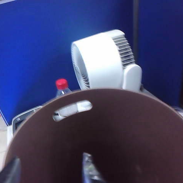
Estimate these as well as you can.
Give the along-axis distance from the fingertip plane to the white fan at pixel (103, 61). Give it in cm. 38 cm
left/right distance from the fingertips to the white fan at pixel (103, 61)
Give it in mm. right 99 mm
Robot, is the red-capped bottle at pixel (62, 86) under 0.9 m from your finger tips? yes
